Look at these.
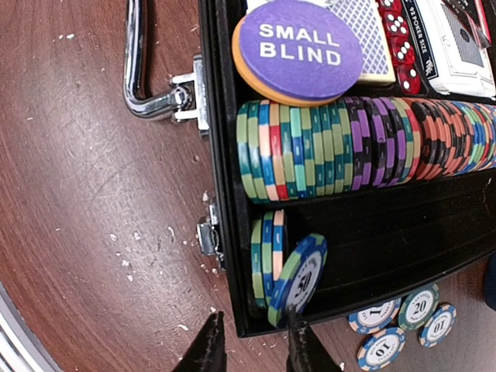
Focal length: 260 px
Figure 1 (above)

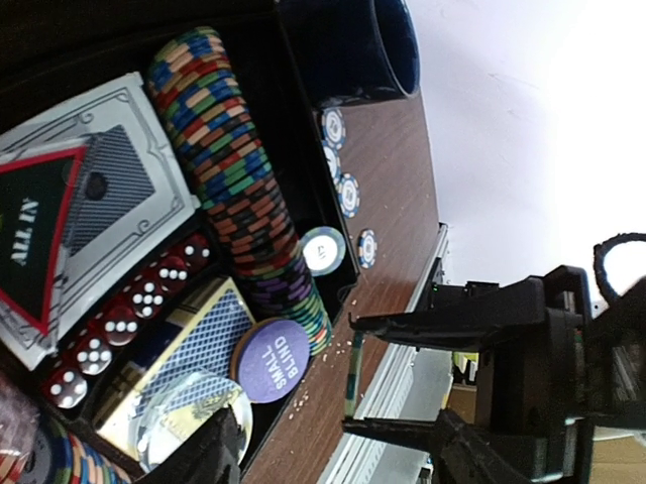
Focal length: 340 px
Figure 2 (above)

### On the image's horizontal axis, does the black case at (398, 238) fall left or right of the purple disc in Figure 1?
right

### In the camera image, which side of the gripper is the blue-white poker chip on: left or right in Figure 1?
right

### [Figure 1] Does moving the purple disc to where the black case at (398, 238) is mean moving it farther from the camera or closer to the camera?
farther

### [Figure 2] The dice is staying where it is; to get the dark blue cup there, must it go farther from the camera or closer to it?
closer

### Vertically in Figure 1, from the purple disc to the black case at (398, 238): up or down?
down

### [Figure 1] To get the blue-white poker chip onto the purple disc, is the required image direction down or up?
up

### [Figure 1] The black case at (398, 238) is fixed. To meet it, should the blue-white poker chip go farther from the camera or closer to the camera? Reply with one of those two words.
farther

